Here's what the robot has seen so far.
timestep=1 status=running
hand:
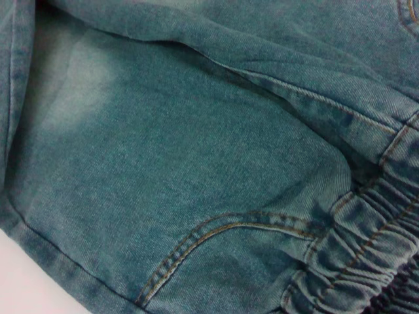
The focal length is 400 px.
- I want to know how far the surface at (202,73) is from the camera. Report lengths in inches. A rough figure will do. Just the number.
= 11
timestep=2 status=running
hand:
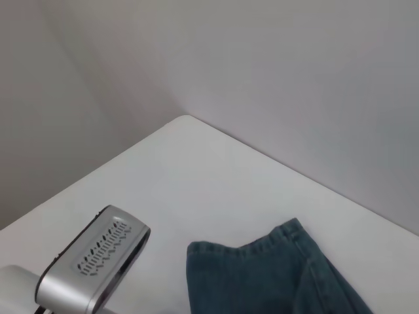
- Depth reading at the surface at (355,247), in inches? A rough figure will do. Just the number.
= 20
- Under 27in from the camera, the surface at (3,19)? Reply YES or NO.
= NO.
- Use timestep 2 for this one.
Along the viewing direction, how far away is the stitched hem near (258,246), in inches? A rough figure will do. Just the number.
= 21
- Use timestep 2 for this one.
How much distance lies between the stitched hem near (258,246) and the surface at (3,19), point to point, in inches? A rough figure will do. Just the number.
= 46
